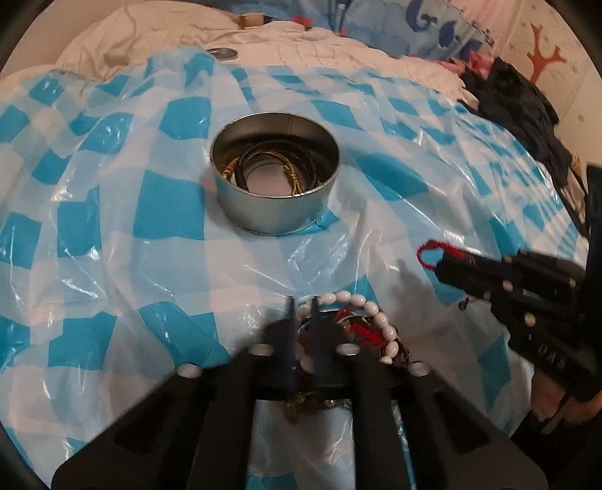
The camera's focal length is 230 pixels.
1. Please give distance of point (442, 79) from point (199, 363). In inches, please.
Just about 43.3 inches.
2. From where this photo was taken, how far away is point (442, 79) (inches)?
I'd estimate 24.5 inches.
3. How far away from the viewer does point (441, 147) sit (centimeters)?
Maybe 28.4 centimeters.
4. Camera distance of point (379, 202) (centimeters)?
Its depth is about 19.6 centimeters.
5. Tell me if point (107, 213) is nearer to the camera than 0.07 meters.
No
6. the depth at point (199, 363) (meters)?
0.110 meters.
